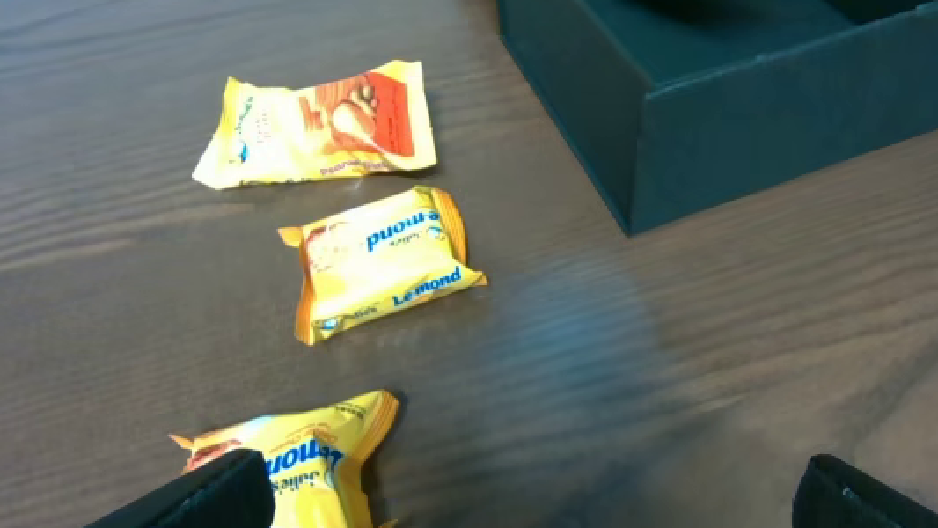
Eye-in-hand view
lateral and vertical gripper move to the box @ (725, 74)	7 centimeters right; 5 centimeters up
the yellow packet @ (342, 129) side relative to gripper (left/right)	left
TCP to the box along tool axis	14 centimeters
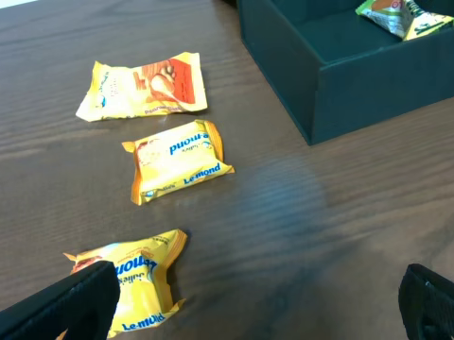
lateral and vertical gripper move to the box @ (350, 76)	6 centimeters right; 4 centimeters up
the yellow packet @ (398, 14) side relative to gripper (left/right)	right
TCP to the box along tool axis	15 centimeters
